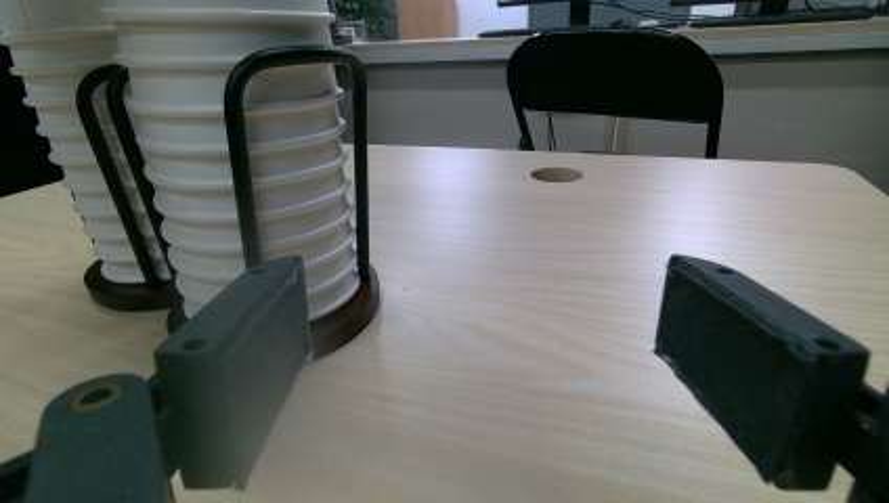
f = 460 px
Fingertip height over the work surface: 8 cm
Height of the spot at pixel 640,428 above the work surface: 0 cm
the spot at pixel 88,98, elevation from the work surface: 12 cm
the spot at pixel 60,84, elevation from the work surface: 12 cm
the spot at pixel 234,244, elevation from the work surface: 6 cm
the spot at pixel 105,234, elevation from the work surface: 4 cm
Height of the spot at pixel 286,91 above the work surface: 12 cm
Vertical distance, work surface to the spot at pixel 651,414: 0 cm
